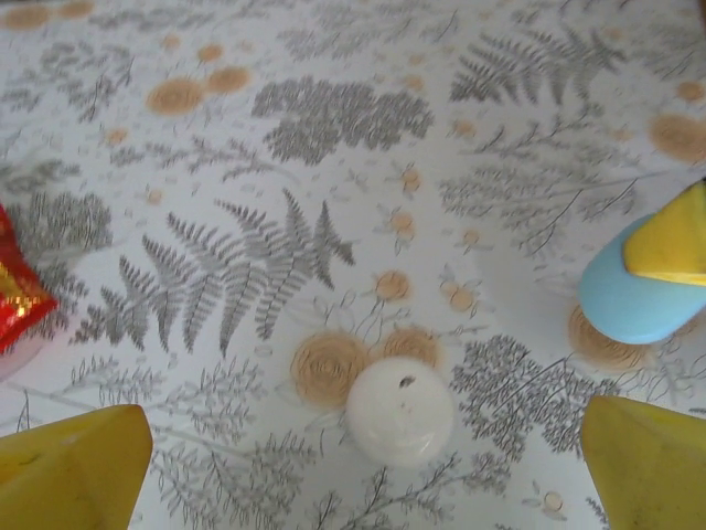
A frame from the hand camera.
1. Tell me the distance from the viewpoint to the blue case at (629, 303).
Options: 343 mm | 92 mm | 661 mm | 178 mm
178 mm
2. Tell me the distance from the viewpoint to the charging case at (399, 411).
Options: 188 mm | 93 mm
188 mm
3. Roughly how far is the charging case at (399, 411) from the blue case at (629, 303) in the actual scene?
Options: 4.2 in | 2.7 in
4.2 in
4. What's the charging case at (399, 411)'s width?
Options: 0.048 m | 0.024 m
0.048 m
